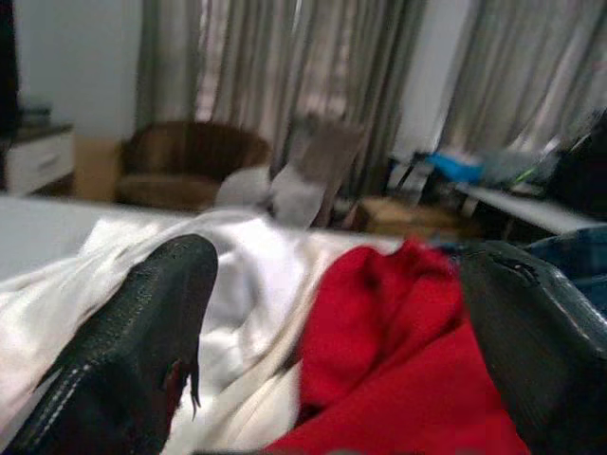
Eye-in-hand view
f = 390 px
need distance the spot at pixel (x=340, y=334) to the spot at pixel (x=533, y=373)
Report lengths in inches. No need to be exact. 7 inches.
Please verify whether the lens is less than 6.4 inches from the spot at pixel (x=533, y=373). Yes.
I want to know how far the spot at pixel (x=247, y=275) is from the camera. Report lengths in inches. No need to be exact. 11 inches.
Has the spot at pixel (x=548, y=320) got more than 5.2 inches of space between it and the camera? No.
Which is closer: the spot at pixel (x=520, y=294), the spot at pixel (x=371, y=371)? The spot at pixel (x=520, y=294).
